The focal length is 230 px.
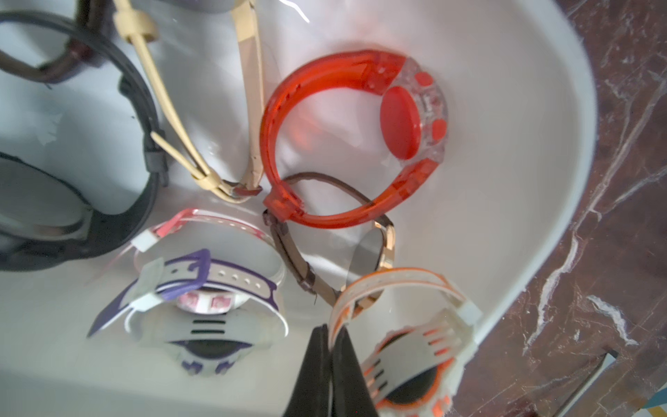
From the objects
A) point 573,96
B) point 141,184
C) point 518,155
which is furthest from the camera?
point 141,184

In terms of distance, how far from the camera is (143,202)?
0.10 m

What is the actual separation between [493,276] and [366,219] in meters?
0.05

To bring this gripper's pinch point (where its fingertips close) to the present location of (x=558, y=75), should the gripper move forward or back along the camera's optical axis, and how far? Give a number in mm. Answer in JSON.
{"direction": "back", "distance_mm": 30}

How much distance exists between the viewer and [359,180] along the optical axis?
0.419 feet

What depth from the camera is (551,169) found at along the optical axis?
0.08 m

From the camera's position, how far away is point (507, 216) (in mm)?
93

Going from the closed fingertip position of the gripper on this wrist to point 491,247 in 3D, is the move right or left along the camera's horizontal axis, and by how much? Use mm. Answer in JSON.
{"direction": "right", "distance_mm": 66}

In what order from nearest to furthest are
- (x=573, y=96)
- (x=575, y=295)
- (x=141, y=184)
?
(x=573, y=96) → (x=141, y=184) → (x=575, y=295)

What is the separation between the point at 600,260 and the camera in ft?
0.64

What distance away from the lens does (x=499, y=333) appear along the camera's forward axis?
0.661ft

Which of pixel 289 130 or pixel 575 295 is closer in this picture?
pixel 289 130

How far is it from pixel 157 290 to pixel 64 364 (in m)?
0.03

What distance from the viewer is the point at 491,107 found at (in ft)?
0.28

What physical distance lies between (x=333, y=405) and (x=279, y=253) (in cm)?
6.2

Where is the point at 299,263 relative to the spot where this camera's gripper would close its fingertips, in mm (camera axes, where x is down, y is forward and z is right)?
(-24, 18, -14)

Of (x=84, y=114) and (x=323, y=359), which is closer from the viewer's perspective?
(x=323, y=359)

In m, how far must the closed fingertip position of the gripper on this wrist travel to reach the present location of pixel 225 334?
0.05

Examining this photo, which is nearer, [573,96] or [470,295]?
[573,96]

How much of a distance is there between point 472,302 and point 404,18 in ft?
0.33

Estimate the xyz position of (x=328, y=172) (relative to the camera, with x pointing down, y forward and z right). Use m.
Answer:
(-0.016, 0.123, 0.001)

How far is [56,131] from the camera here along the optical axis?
3.80 inches

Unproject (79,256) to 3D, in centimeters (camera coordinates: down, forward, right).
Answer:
(1.8, 8.9, -9.4)

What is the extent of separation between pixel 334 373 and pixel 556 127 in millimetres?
100

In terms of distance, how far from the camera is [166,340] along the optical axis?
0.308 ft

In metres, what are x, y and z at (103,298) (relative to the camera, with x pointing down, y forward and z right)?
(0.036, 0.098, -0.094)
